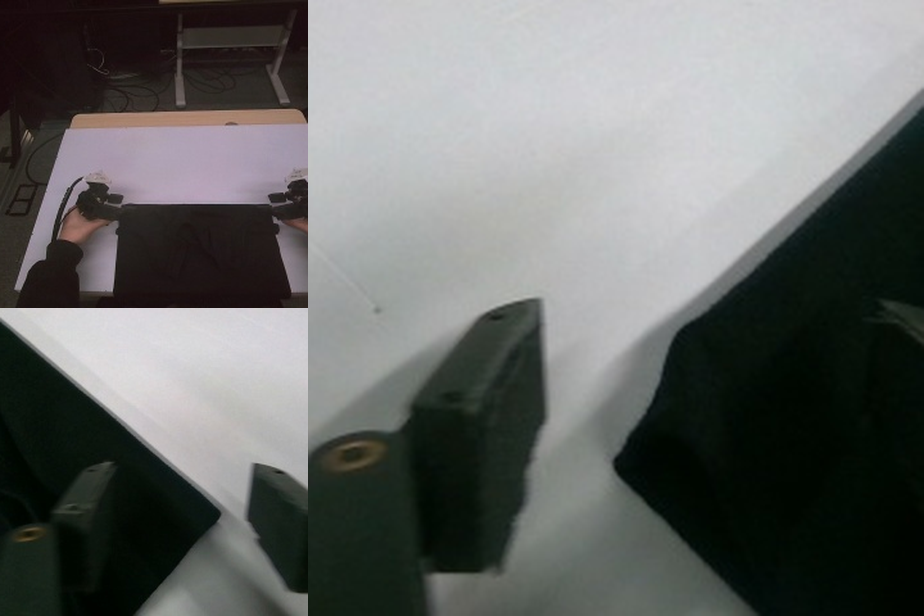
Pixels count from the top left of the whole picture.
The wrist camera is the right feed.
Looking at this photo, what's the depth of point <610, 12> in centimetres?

16.7 centimeters

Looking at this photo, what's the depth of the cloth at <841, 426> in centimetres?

9.8 centimeters

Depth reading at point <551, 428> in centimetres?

10.9 centimeters

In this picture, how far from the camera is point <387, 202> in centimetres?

12.3 centimeters

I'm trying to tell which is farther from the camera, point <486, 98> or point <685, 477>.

Point <486, 98>

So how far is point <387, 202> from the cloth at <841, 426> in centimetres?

9.9 centimeters

